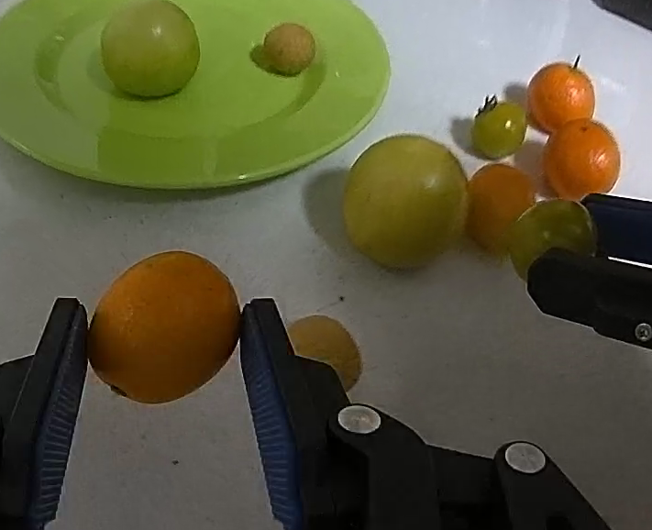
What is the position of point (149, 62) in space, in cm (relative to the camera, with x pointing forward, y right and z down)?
(23.5, -7.8, -9.2)

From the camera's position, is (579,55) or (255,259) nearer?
(255,259)

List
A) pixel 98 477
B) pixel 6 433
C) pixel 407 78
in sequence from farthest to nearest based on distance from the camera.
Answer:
pixel 407 78, pixel 98 477, pixel 6 433

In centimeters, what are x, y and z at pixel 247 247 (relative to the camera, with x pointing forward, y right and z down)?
(22.0, -3.1, -0.7)

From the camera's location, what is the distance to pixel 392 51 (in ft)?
1.065

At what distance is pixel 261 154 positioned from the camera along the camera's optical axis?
230 mm

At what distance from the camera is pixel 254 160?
22.5cm

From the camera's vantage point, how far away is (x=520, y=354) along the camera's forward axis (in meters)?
0.211

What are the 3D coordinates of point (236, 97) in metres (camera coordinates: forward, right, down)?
(0.266, -0.043, -0.082)

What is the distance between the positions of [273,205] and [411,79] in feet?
0.426

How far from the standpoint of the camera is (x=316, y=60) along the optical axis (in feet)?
0.947

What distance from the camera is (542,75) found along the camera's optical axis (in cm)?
28.6

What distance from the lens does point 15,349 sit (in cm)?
17.4

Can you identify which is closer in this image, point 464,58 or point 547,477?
point 547,477

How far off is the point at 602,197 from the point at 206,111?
7.14 inches

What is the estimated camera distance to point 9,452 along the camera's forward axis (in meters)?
0.069

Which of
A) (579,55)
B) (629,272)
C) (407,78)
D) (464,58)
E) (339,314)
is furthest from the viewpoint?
(579,55)

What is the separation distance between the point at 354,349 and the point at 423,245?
0.049 meters

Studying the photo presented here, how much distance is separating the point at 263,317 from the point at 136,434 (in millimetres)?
83

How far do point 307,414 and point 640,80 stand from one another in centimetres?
40.1

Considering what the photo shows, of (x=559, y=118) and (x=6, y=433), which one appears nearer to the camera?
(x=6, y=433)

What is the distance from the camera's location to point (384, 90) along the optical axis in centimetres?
26.6
